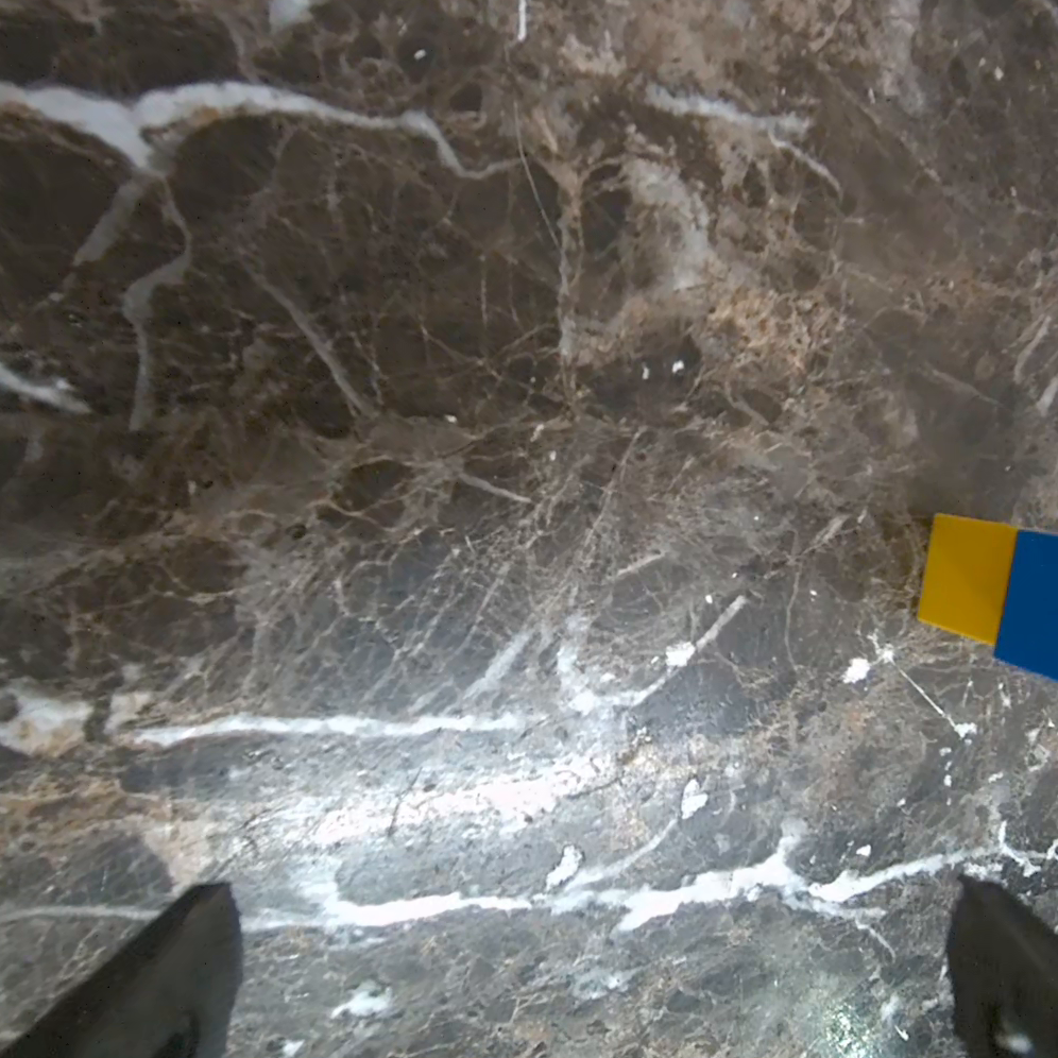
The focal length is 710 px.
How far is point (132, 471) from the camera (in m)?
0.133
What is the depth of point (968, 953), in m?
0.091
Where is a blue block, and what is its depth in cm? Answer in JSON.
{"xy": [1051, 559], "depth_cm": 17.1}
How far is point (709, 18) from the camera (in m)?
0.169
